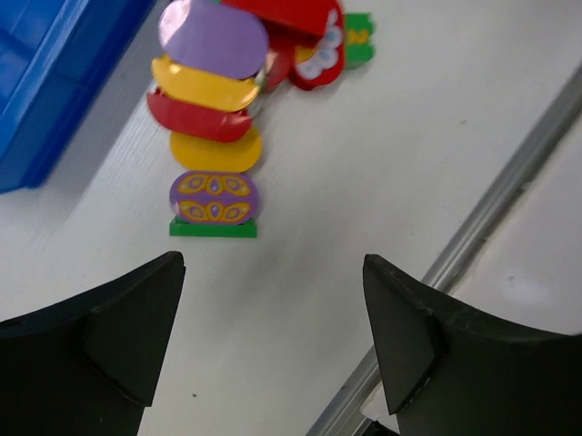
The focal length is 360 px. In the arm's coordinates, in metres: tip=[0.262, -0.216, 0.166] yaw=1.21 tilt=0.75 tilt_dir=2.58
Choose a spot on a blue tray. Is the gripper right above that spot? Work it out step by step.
Blue tray: at (61, 45)
Spot straight below the gripper: (249, 219)
Gap right in the picture ≈ -0.098 m
Gap up in the picture ≈ 0.100 m
Picture right, in the arm's axes = (cos(yaw), sin(yaw)) = (cos(1.21), sin(1.21)) = (0.353, 0.936)
Picture up, in the arm's axes = (-sin(yaw), cos(yaw)) = (-0.936, 0.353)
Move = gap right × picture right + gap up × picture up = -0.098 × (0.353, 0.936) + 0.100 × (-0.936, 0.353) = (-0.128, -0.056) m
Goal = tip + move = (0.262, -0.216) + (-0.128, -0.056) = (0.134, -0.272) m
Distance to move = √((-0.128)² + (-0.056)²) = 0.140 m
Lined up (within 0.02 m)? 0.140 ≥ 0.02, so no
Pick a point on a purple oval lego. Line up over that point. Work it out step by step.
Purple oval lego: at (216, 38)
Spot straight below the gripper: (249, 219)
Gap right in the picture ≈ -0.021 m
Gap up in the picture ≈ 0.114 m
Picture right, in the arm's axes = (cos(yaw), sin(yaw)) = (cos(1.21), sin(1.21)) = (0.353, 0.936)
Picture up, in the arm's axes = (-sin(yaw), cos(yaw)) = (-0.936, 0.353)
Move = gap right × picture right + gap up × picture up = -0.021 × (0.353, 0.936) + 0.114 × (-0.936, 0.353) = (-0.114, 0.021) m
Goal = tip + move = (0.262, -0.216) + (-0.114, 0.021) = (0.148, -0.195) m
Distance to move = √((-0.114)² + 0.021²) = 0.116 m
Lined up before moving (within 0.02 m)? 0.116 ≥ 0.02, so no
